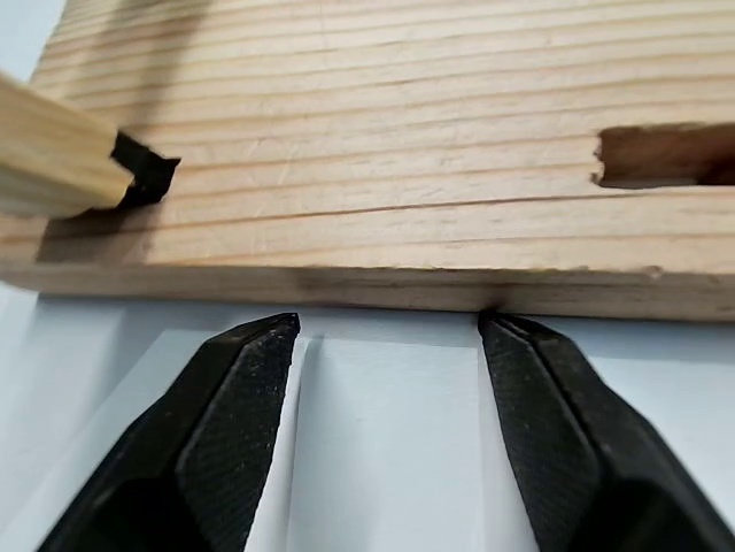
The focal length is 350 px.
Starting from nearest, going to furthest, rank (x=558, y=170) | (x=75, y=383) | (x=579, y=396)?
(x=579, y=396)
(x=558, y=170)
(x=75, y=383)

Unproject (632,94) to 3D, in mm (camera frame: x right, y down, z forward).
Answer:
(65, -52, 89)

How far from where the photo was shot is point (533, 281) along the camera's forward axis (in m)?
0.080

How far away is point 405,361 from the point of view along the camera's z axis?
101mm

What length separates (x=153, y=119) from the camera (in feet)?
0.383

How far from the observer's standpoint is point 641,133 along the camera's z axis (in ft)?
0.282

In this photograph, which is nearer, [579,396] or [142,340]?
[579,396]

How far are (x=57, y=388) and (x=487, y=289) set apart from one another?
0.144 metres

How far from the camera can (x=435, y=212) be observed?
0.279 ft

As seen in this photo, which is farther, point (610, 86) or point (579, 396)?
point (610, 86)

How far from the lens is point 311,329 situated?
0.363 feet

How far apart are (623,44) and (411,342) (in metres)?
0.099

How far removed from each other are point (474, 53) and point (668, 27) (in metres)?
0.050

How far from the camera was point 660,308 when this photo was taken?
8.4 centimetres

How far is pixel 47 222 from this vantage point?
113 mm

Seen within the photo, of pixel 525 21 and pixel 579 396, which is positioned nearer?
pixel 579 396

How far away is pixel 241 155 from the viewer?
10.4 cm

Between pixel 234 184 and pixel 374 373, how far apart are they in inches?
2.70

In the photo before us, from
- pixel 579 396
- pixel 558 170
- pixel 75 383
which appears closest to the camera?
pixel 579 396

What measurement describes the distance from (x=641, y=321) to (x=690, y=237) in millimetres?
30

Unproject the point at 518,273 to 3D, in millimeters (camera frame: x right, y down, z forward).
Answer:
(31, -6, 77)

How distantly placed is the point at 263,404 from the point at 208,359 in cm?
1.6

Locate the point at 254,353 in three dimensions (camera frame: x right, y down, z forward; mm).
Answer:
(-26, 12, 72)
